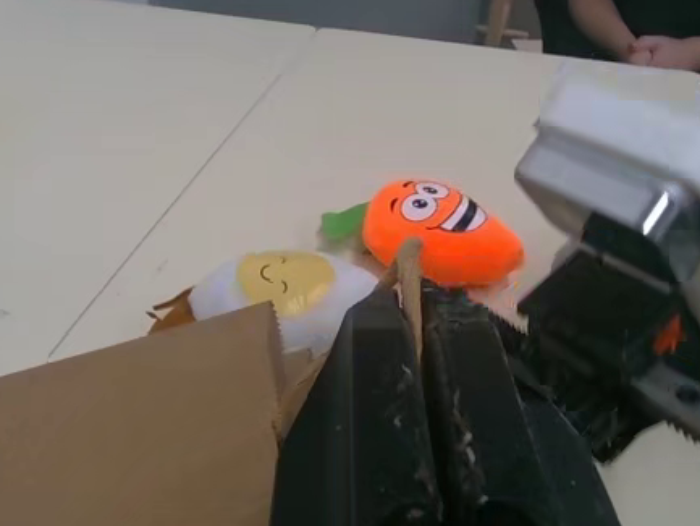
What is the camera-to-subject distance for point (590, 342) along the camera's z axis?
180 mm

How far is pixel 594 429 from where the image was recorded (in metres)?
0.199

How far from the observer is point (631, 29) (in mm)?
920

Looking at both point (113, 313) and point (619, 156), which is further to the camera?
point (113, 313)

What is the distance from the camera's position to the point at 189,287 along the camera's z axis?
1.305ft

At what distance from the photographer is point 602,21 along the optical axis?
926mm

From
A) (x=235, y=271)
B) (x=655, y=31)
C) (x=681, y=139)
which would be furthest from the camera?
(x=655, y=31)

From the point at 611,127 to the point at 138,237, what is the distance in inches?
13.79

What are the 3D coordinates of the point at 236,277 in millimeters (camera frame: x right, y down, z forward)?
(-59, 7, 339)

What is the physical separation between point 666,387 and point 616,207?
2.78 inches

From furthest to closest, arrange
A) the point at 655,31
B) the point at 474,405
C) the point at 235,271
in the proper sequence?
the point at 655,31 → the point at 235,271 → the point at 474,405

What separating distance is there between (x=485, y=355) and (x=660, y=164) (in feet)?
0.332

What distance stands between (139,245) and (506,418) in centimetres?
39.8

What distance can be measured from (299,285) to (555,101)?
7.50 inches

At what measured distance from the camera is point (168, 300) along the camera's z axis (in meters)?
0.389

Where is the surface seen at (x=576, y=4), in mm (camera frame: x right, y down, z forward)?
(336, -385, 939)

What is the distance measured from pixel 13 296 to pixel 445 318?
14.99 inches

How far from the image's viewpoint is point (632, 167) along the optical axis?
15.2cm

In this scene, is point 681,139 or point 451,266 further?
point 451,266

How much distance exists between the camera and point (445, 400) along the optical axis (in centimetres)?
6.6

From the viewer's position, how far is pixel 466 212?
1.233 ft

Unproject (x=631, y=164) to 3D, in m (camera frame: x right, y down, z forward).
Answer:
(0.067, -0.024, 0.152)
